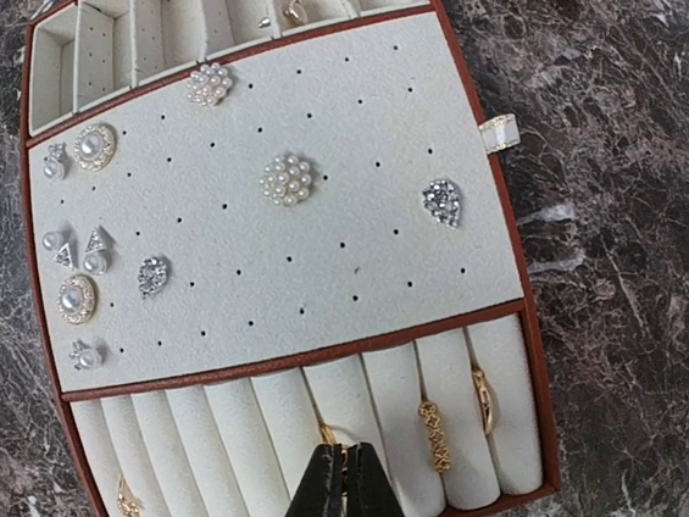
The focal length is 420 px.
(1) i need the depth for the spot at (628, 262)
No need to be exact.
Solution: approximately 125 mm
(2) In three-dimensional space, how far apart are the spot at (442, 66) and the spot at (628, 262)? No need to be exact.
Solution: approximately 94 mm
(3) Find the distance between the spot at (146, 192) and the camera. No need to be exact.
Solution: approximately 113 mm
